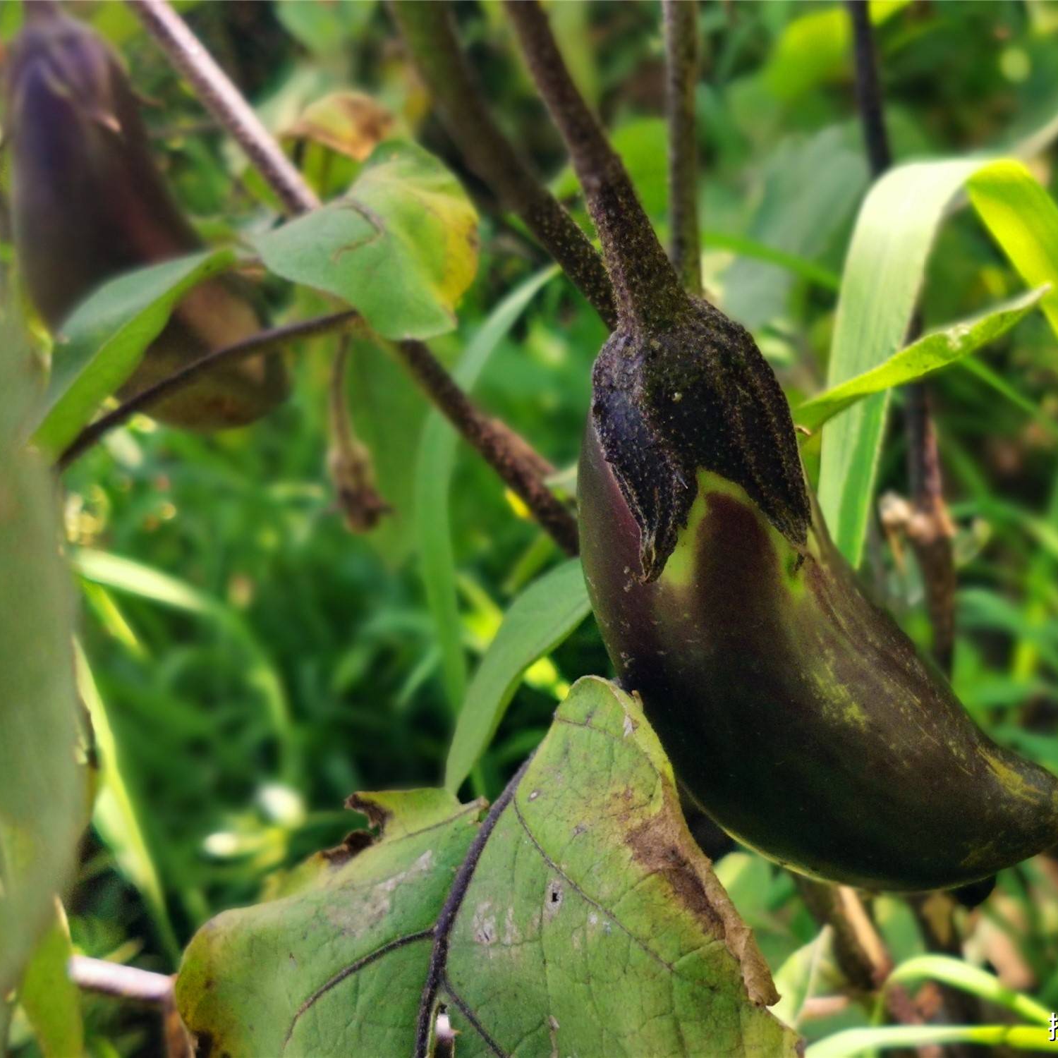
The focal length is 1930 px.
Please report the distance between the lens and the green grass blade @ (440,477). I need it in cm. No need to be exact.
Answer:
52 centimeters
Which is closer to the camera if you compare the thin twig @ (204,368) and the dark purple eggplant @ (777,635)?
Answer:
the dark purple eggplant
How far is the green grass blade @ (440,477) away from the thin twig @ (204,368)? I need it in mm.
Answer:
80 millimeters
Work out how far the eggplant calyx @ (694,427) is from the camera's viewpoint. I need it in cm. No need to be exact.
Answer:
35 centimeters
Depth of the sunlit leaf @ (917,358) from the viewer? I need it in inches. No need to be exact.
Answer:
15 inches
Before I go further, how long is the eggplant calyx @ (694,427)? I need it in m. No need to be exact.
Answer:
0.05 meters
